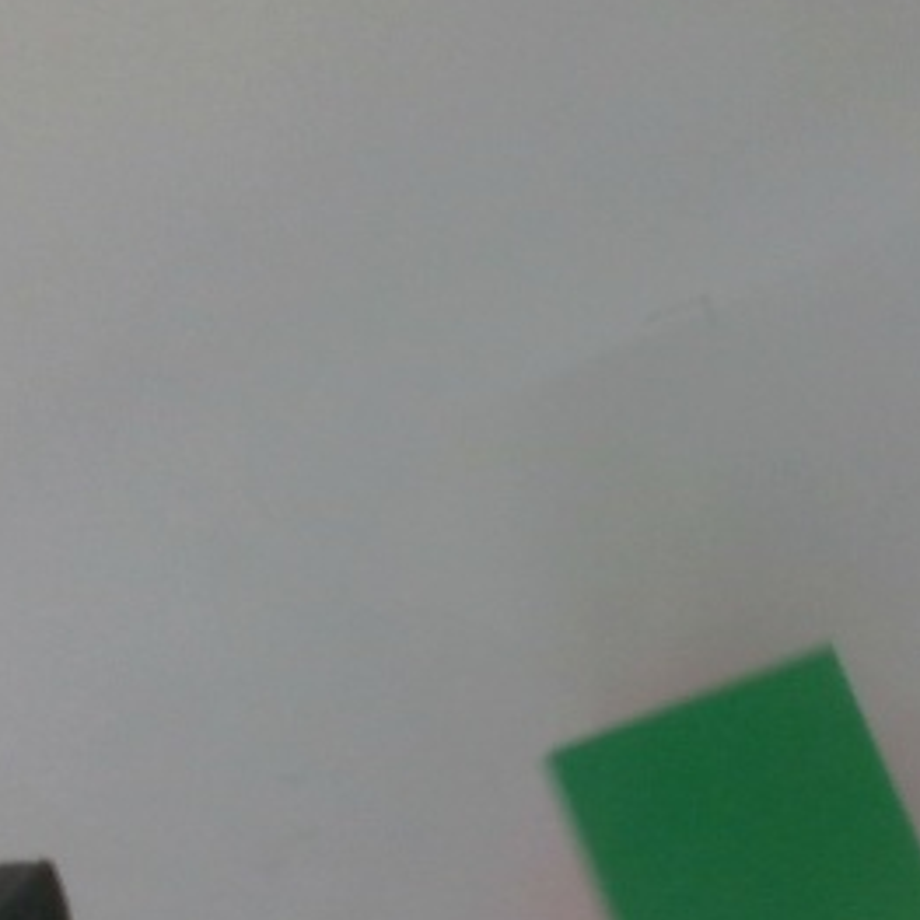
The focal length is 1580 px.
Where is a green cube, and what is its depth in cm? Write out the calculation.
Pixel: (736, 806)
Opposite edges: (605, 903), (894, 787)
Size in pixels = √((894 − 605)² + (903 − 787)²) = 311 px
Physical size ≈ 4.7 cm
Depth = focal length × physical size ÷ size in pixels = 1580 × 4.7 ÷ 311 = 23.9 cm
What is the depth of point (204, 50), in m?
0.417
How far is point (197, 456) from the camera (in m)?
0.386
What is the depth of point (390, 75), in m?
0.407
